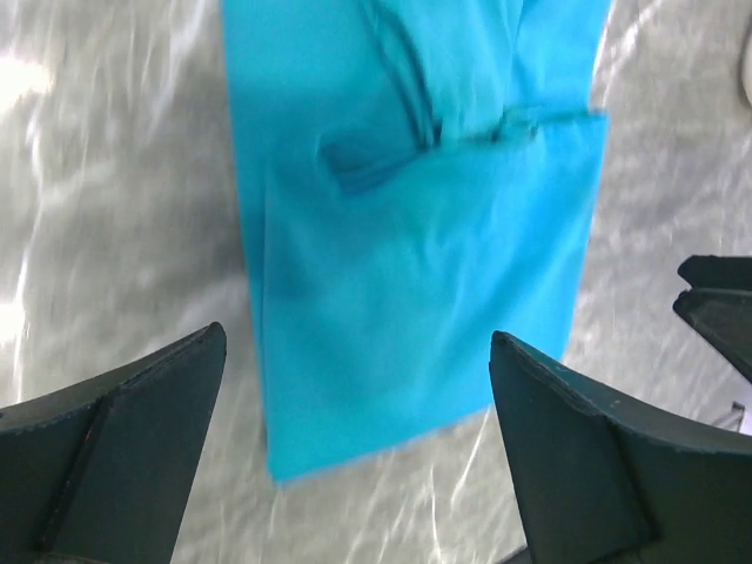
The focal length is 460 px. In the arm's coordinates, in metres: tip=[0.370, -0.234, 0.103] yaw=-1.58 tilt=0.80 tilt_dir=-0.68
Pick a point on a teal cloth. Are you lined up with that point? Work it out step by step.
Teal cloth: pixel (418, 138)
Spot straight below the gripper: (282, 289)
Gap right in the image ≈ 0.068 m
Gap up in the image ≈ 0.065 m
Image right, in the arm's axes = (cos(yaw), sin(yaw)) = (cos(-1.58), sin(-1.58)) = (-0.009, -1.000)
Image up, in the arm's axes = (-sin(yaw), cos(yaw)) = (1.000, -0.009)
Move = gap right × image right + gap up × image up = 0.068 × (-0.009, -1.000) + 0.065 × (1.000, -0.009) = (0.064, -0.069) m
Target = tip + move = (0.370, -0.234) + (0.064, -0.069) = (0.434, -0.303) m
Distance to move = √(0.064² + (-0.069)²) = 0.094 m
Lined up (within 0.02 m)? 0.094 ≥ 0.02, so no
